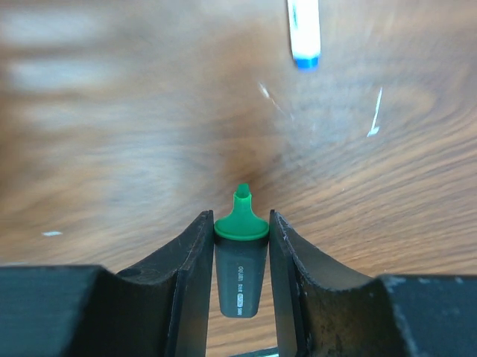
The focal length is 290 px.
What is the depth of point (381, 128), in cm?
16.1
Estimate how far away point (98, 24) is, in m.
0.137
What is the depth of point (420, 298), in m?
0.032
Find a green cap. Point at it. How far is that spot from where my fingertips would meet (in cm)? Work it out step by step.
Where the fingertips would meet: pixel (241, 218), depth ≈ 14.9 cm
Green cap: pixel (241, 226), depth ≈ 13.1 cm
Forward = object depth − fingertip depth = 13.1 − 14.9 = -1.8 cm
Right of the fingertips ≈ 0.0 cm
Down from the fingertips ≈ 0.1 cm
Total distance = √(forward² + right² + down²) = √((-1.8)² + 0.0² + 0.1²) = 1.8 cm
